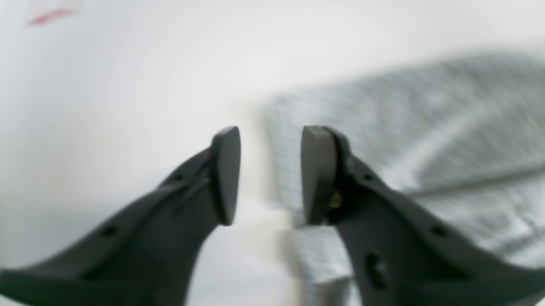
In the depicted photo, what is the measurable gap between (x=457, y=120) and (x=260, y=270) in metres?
0.199

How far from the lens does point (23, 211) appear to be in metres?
0.259

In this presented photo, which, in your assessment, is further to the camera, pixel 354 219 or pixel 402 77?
pixel 402 77

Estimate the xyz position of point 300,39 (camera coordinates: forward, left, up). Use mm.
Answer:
(206, -21, 103)

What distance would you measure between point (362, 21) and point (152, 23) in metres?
0.213

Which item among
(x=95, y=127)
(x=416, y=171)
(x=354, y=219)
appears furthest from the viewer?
(x=95, y=127)

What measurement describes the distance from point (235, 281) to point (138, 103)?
0.672 feet

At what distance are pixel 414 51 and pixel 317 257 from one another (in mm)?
184

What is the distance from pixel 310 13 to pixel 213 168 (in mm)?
185

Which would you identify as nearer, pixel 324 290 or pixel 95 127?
pixel 324 290

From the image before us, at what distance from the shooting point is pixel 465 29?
0.177 metres

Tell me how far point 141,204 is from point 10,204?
33.9cm

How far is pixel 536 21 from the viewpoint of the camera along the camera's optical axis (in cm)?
16.6

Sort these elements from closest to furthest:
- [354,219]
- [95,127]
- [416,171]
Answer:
1. [354,219]
2. [416,171]
3. [95,127]

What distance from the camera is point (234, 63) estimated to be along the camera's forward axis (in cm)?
21.9

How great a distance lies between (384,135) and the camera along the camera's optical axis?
0.184m

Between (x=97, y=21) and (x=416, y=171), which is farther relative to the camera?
(x=97, y=21)

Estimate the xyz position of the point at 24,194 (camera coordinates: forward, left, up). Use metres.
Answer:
(0.260, 0.290, -0.045)

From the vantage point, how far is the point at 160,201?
0.224 ft

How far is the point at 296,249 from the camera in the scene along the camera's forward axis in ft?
0.638

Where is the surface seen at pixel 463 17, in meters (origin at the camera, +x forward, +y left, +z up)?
(0.177, -0.145, 0.108)

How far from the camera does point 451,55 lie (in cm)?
17.8

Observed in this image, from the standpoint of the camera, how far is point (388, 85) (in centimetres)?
18.6
